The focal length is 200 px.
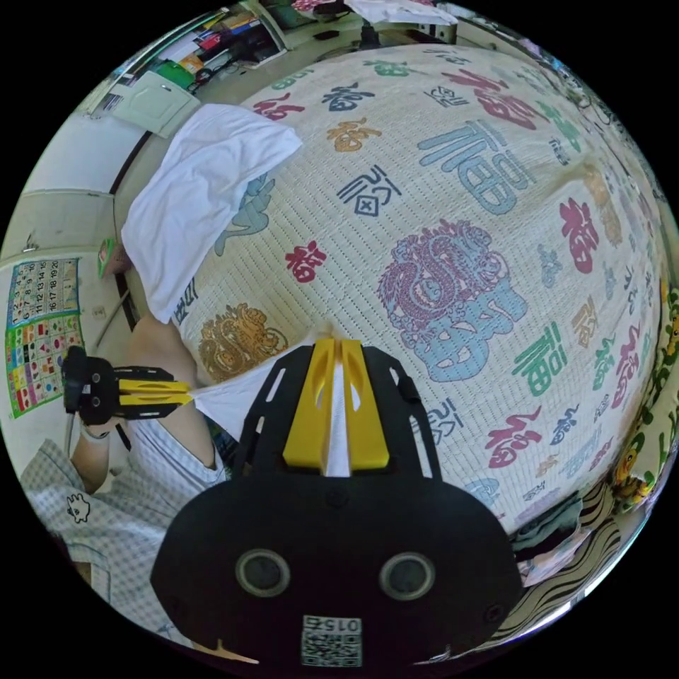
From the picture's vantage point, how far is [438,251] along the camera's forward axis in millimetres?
178

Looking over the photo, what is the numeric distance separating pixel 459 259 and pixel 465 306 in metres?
0.050

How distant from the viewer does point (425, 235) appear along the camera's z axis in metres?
0.177

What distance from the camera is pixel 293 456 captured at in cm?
5.9

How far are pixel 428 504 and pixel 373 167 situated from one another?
0.273 meters

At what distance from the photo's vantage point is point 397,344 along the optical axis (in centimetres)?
20.7

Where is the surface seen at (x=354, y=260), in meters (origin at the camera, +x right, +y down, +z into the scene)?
(0.018, -0.086, 0.197)

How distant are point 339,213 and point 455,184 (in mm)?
138

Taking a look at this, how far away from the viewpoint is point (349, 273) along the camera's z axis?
0.201 m

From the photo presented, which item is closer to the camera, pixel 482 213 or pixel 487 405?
pixel 482 213

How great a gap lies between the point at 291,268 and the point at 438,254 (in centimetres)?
16.0

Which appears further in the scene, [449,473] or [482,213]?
[449,473]

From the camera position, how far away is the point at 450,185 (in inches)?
6.19

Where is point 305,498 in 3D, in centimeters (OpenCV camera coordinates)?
(-0.9, 4.2, 4.3)

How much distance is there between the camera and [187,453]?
0.896ft

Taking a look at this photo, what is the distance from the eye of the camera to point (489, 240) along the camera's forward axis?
6.39 inches

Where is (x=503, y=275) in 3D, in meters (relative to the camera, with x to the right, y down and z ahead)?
(0.184, -0.074, 0.167)

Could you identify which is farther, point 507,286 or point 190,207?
point 190,207

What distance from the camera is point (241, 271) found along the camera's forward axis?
8.78 inches

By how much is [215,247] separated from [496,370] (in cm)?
38.9

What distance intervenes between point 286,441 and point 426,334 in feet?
0.594
